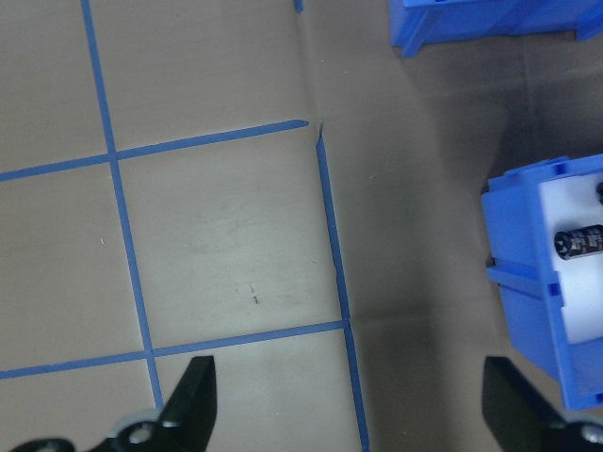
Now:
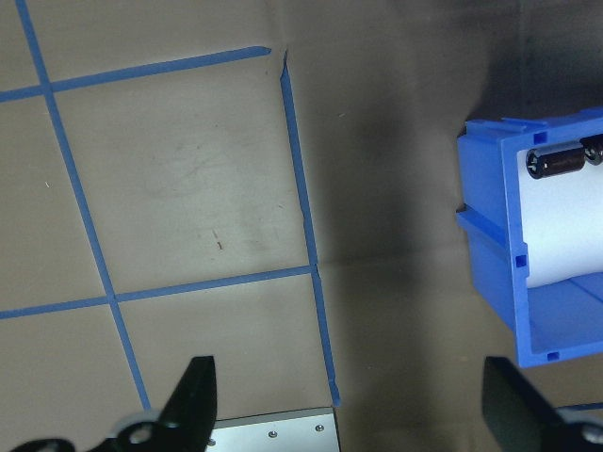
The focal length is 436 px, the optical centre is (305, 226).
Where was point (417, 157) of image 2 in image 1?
[443, 215]
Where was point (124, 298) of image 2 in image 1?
[161, 353]
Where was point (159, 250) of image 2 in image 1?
[199, 304]
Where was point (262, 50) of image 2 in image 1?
[300, 123]
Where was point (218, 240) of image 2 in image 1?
[254, 294]
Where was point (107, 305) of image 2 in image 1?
[144, 360]
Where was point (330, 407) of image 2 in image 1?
out of view
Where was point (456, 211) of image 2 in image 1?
[485, 266]
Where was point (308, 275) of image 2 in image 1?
[340, 330]
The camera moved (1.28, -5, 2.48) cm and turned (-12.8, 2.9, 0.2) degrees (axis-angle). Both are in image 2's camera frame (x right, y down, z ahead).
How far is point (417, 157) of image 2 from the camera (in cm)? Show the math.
Match in image 1: (443, 215)
Lens distortion: small
With the camera's turn undone = (443, 215) rotated by (12.8, -2.9, -0.2) degrees = (423, 116)
Parallax in y = 116 - 157 = -41 px
Pixels from centre = 116 - 226 = -110 px
Depth = (focal length * move down - pixels from centre * move ahead) / parallax = (436 * (-5) - (-110) * 2.48) / (-41) = (-2180 - (-272.8)) / (-41) = -1907.2 / (-41) = 46.5 cm
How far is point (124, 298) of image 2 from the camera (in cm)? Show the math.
Match in image 1: (161, 353)
Lens distortion: small
With the camera's turn undone = (161, 353) rotated by (12.8, -2.9, -0.2) degrees = (142, 254)
Parallax in y = 254 - 298 = -44 px
Pixels from centre = 254 - 226 = 28 px
Depth = (focal length * move down - pixels from centre * move ahead) / parallax = (436 * (-5) - 28 * 2.48) / (-44) = (-2180 - 69.44) / (-44) = -2249.44 / (-44) = 51.1 cm
